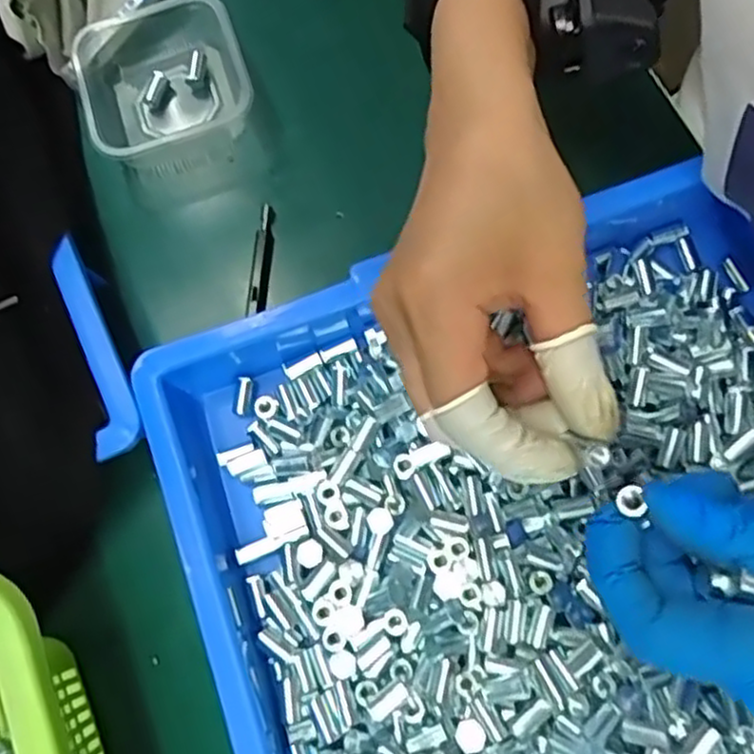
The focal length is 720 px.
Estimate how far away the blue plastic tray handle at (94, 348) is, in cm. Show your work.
Edges: (69, 236), (121, 455)
Real size ≈ 9.6 cm
Size in pixels = √((121 - 69)² + (455 - 236)²) = 225 px
Depth = focal length × real size / size in pixels = 720 × 9.6 / 225 = 30.7 cm
